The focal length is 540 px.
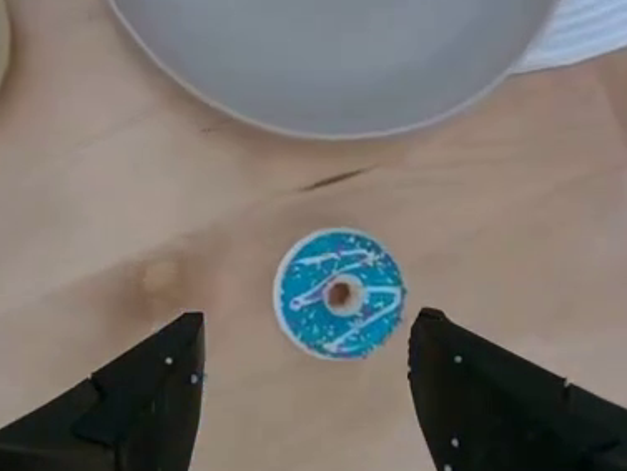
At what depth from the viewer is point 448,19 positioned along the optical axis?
22.8 cm

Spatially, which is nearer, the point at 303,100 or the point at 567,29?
the point at 303,100

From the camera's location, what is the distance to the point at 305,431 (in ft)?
0.71

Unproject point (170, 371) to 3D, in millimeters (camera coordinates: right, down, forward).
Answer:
(-20, 19, 72)

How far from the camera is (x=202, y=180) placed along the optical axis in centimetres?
20.8

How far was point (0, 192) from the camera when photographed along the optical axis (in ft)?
0.62

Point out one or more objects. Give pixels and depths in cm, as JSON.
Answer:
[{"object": "mini light-blue donut", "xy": [343, 293], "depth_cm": 20.4}]

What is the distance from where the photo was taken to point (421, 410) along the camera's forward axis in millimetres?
91

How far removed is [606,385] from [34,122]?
260 mm

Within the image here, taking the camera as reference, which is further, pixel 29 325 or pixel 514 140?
pixel 514 140

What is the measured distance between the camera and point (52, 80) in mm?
195

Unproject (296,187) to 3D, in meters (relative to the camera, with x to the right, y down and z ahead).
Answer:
(-0.008, -0.019, 0.217)

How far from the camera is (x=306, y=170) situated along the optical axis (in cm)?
21.8

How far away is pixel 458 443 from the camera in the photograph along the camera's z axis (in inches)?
3.08

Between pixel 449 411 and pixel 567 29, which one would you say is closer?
pixel 449 411

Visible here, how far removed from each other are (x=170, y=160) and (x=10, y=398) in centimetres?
11.0

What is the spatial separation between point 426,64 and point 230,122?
82 mm

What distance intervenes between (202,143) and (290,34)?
5.6 cm
